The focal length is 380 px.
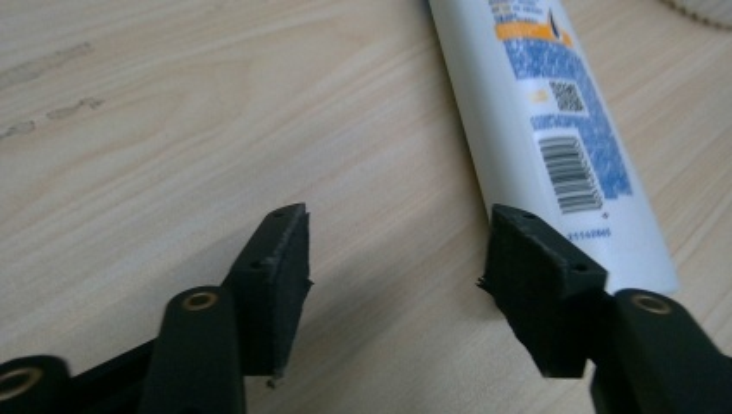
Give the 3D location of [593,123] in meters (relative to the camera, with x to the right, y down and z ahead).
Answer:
(0.078, -0.029, 0.129)

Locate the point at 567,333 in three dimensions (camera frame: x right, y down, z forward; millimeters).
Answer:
(39, 25, 72)

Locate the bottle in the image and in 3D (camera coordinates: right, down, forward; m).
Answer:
(553, 130), at (0.062, -0.025, 0.123)

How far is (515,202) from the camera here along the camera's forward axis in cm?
12.3

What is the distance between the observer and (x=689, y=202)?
0.169m

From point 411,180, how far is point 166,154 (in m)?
0.094

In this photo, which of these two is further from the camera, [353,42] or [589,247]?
[353,42]

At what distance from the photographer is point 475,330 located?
0.135 metres

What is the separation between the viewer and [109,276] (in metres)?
0.122

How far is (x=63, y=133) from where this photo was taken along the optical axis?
136 millimetres

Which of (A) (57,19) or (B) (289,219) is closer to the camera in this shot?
(B) (289,219)

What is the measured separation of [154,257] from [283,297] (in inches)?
2.94

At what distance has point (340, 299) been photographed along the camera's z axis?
132 millimetres

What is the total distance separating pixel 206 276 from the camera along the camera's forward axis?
0.127m

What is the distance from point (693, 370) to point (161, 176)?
0.151m

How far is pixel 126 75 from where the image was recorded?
14.9 cm

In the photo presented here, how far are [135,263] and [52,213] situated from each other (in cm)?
3.4

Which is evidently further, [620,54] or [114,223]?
[620,54]
